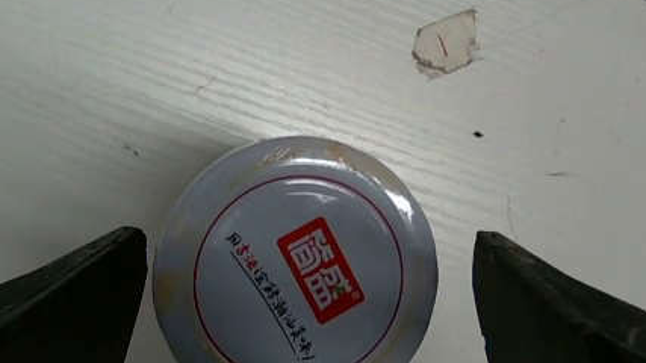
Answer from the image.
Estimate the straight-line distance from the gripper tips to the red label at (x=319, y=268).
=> 27 mm
